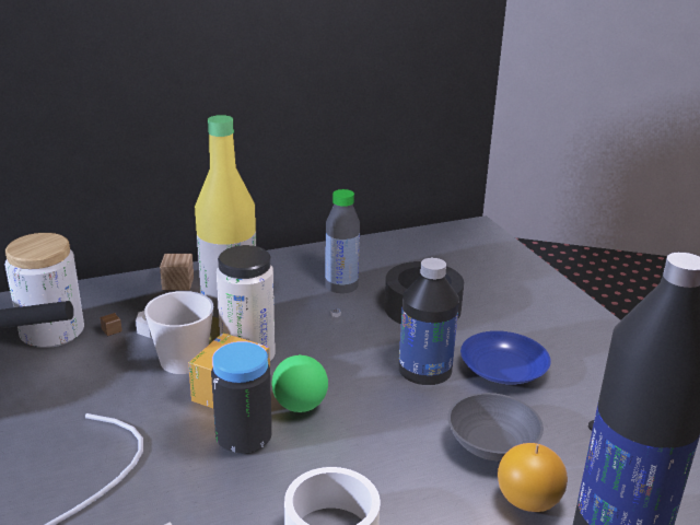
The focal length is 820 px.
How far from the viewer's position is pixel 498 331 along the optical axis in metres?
1.098

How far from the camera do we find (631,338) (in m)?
0.685

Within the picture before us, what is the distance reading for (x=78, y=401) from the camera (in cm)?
97.8

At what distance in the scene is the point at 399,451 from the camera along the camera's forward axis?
0.917 metres

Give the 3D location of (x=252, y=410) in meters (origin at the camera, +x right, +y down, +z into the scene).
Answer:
(-0.105, 0.159, 0.875)

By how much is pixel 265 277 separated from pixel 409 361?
0.682ft

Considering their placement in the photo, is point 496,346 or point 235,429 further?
point 496,346

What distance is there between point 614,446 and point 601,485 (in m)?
0.048

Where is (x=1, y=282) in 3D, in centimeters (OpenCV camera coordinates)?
(-52.8, 3.1, 122.4)

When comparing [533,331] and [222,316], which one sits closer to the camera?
[222,316]

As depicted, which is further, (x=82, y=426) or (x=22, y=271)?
(x=22, y=271)

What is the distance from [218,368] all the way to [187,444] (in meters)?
0.119

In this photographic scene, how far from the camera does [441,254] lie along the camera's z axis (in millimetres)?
1342

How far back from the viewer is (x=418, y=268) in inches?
47.27

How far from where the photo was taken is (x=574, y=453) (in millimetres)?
923

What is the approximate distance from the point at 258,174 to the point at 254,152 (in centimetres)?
3.8

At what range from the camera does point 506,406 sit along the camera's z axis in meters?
0.956

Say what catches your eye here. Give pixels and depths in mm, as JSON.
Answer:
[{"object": "block", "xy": [111, 324], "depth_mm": 1098}, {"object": "jar", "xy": [246, 294], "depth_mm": 986}, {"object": "bottle", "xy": [652, 404], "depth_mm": 683}]
